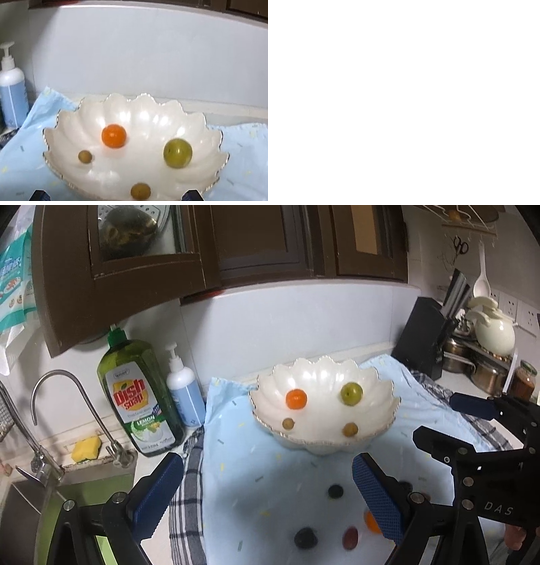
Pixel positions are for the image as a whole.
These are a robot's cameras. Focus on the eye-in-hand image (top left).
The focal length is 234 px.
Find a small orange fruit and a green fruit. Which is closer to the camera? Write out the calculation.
Small orange fruit: at (114, 136), depth ≈ 41.0 cm
Green fruit: at (177, 153), depth ≈ 35.7 cm
Comparison: 35.7 < 41.0
Answer: green fruit
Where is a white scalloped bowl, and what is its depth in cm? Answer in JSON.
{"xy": [204, 134], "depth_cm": 38.5}
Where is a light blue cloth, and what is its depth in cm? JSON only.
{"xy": [245, 191], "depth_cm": 33.5}
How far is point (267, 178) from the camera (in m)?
0.36
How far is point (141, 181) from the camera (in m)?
0.35
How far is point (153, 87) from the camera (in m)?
0.48
